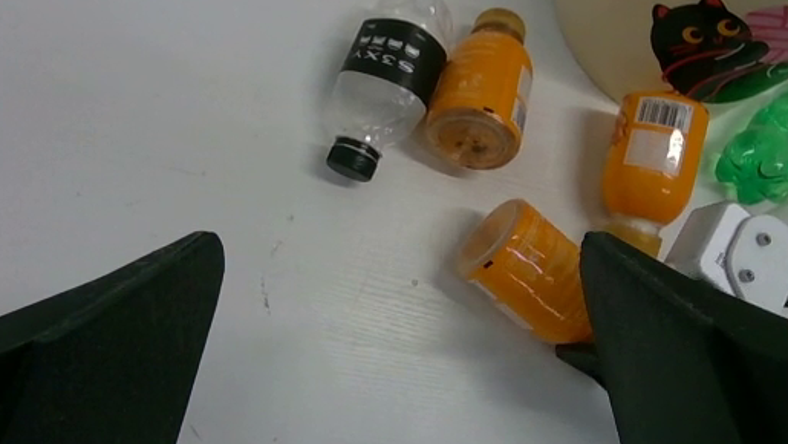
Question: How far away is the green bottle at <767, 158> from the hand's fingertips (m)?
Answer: approximately 0.411 m

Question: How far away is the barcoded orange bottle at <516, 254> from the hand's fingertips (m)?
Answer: approximately 0.213 m

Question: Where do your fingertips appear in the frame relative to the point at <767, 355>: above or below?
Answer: above

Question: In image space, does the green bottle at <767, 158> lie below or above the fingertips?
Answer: above

